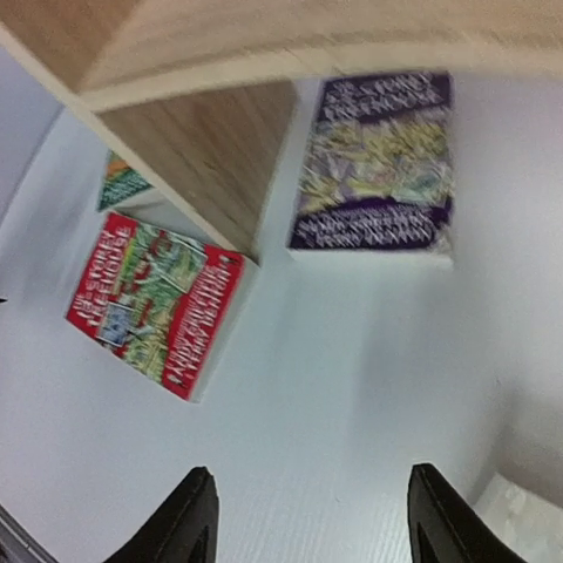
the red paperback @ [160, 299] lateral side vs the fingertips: Left.
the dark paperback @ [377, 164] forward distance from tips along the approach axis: 27.2 cm.
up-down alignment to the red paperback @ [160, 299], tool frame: 8.0 cm down.
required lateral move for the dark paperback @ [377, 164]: Right.
